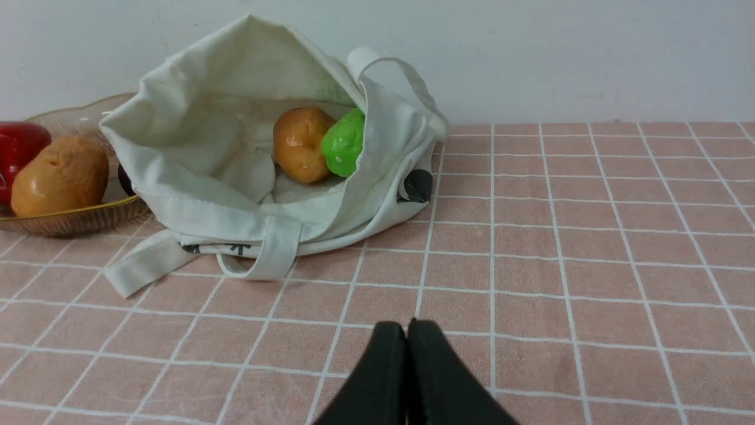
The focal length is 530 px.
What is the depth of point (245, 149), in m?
0.525
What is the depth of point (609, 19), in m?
0.524
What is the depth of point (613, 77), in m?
0.562
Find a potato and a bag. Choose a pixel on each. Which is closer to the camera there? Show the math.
Potato: at (301, 143), depth: about 46.6 cm
Bag: at (207, 195), depth: about 39.2 cm
Compare the depths: 39.2 < 46.6
Closer to the camera: bag
